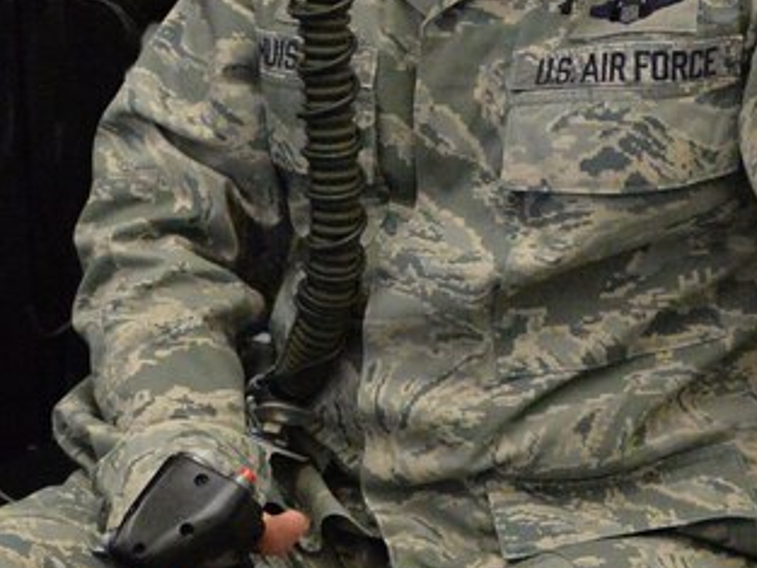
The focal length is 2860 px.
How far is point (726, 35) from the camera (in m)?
1.961
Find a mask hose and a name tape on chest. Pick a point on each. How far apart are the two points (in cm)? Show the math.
Mask hose: at (334, 73), depth: about 202.6 cm
Name tape on chest: at (627, 64), depth: about 198.2 cm
Difference across the image: about 20.3 cm
Depth difference = 202.6 - 198.2 = 4.4 cm
Straight-line distance = sqrt(difference across the image^2 + depth difference^2) = sqrt(20.3^2 + 4.4^2) = 20.8 cm
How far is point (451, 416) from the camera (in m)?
1.998
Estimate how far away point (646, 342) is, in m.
1.996
